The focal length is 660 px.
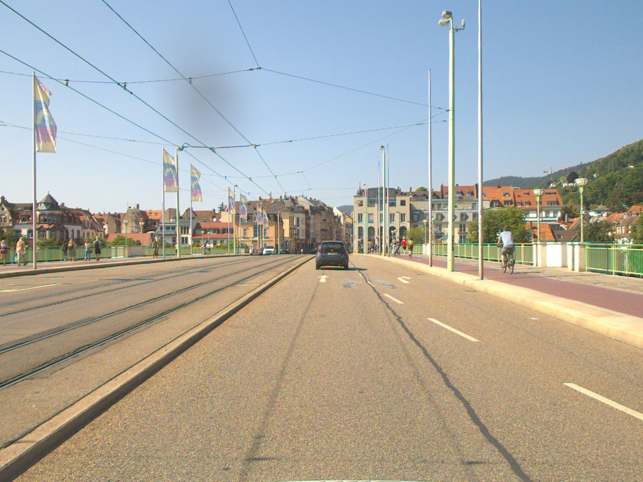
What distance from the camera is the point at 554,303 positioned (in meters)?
13.9

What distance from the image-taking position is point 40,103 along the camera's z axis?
35041 millimetres

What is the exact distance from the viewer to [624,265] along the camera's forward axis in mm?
22375

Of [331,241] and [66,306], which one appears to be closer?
[66,306]

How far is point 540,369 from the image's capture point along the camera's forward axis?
797 cm

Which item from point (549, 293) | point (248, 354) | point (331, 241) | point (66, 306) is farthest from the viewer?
point (331, 241)

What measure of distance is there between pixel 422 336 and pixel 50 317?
7.02m

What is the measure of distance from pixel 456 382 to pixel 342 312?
6.70 m

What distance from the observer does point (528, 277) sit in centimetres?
2244

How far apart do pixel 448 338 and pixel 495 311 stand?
4.26 metres

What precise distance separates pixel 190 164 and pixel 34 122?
1521 inches

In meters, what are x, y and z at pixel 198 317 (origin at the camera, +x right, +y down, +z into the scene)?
(-2.27, 1.36, 12.22)

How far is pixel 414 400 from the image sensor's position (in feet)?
21.0

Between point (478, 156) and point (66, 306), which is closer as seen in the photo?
point (66, 306)

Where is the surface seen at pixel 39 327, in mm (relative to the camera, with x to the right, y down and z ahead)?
(-4699, 1373, 11051)

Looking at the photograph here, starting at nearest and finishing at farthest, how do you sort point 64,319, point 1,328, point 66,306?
1. point 1,328
2. point 64,319
3. point 66,306

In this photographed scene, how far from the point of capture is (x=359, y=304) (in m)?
15.7

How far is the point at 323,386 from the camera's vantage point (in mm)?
7000

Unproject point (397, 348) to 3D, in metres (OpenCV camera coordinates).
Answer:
(1.09, 1.46, 9.44)

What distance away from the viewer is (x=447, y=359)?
8613mm

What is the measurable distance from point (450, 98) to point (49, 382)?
2453 centimetres

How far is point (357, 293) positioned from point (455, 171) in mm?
11458

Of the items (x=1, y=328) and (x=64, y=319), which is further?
(x=64, y=319)
